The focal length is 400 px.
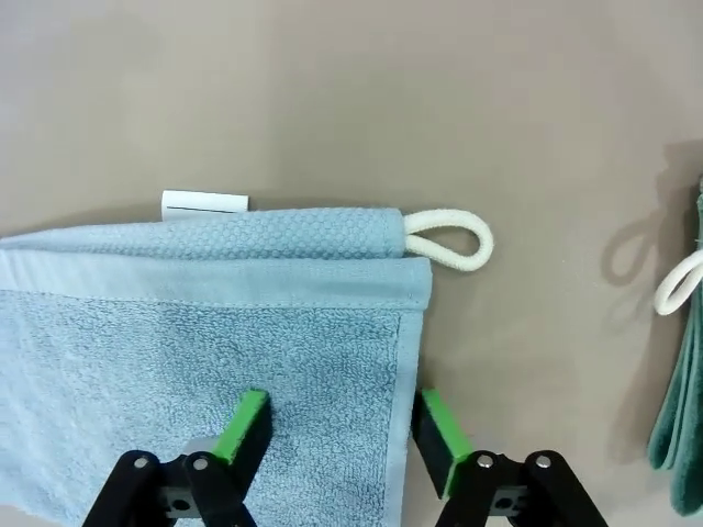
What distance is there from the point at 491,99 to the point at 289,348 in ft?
0.330

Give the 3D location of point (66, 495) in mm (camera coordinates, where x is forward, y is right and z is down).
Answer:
(155, -161, 127)

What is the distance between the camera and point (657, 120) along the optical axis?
0.111 m

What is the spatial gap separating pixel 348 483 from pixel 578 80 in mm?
173

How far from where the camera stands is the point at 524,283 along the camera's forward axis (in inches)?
5.18

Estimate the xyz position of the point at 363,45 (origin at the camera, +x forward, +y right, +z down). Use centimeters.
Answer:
(10.7, 0.3, -6.8)

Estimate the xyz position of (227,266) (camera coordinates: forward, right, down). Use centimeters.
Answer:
(11.9, -3.9, -0.1)

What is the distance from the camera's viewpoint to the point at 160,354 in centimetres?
12.3

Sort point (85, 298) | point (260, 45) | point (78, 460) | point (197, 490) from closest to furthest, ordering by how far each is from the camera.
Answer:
1. point (197, 490)
2. point (260, 45)
3. point (85, 298)
4. point (78, 460)

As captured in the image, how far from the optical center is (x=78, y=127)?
0.112m

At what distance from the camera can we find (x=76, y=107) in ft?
0.360

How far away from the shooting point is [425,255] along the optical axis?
125 millimetres

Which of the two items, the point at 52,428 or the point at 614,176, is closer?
the point at 614,176

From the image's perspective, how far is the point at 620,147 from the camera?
0.115 metres

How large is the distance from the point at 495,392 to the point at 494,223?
68 mm

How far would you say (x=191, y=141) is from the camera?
0.116 meters

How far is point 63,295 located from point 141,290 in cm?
4.3

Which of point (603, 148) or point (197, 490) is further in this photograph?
point (603, 148)

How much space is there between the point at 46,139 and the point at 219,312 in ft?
0.321

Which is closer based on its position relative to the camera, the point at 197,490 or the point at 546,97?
the point at 197,490

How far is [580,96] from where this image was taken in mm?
110

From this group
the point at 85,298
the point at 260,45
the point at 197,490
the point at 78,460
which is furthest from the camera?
the point at 78,460

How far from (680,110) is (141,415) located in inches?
9.52
